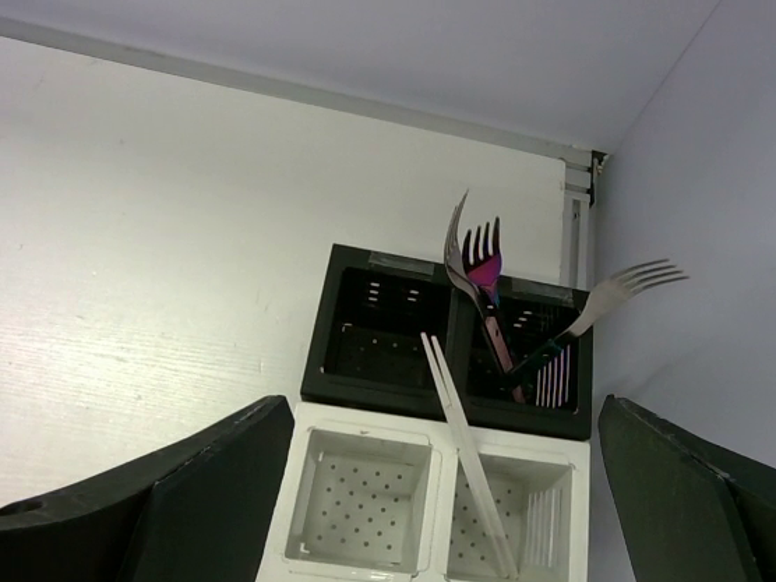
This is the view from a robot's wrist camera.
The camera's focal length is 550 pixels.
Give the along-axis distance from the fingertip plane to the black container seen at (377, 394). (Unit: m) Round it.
0.11 meters

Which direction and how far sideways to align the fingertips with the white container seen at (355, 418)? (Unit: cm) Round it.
left: 5 centimeters

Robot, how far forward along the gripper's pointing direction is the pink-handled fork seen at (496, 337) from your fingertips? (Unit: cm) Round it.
17 centimeters

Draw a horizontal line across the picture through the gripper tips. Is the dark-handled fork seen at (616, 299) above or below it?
above

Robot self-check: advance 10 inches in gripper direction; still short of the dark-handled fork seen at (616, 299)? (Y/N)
N

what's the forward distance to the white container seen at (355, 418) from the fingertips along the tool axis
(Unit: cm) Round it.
10 centimeters

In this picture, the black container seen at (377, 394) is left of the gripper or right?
left

